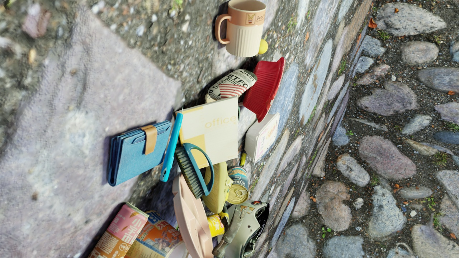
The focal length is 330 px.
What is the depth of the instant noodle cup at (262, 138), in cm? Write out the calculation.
Opposite edges: (279, 113), (247, 154)
True span parallel to the image plane ≈ 18.5 cm
Span in pixels = √((279 - 247)² + (154 - 113)²) = 52 px
Distance = focal length × true span / span in pixels = 330 × 18.5 / 52 = 117.4 cm
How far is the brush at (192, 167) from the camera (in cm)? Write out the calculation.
Opposite edges: (184, 143), (208, 195)
True span parallel to the image plane ≈ 13.3 cm
Span in pixels = √((208 - 184)² + (195 - 143)²) = 57 px
Distance = focal length × true span / span in pixels = 330 × 13.3 / 57 = 77.0 cm
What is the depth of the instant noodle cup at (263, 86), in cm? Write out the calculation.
Opposite edges: (282, 56), (258, 122)
True span parallel to the image plane ≈ 19.5 cm
Span in pixels = √((282 - 258)² + (122 - 56)²) = 70 px
Distance = focal length × true span / span in pixels = 330 × 19.5 / 70 = 91.9 cm
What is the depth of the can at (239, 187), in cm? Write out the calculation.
Opposite edges: (238, 165), (237, 204)
True span parallel to the image plane ≈ 12.3 cm
Span in pixels = √((238 - 237)² + (204 - 165)²) = 39 px
Distance = focal length × true span / span in pixels = 330 × 12.3 / 39 = 104.1 cm
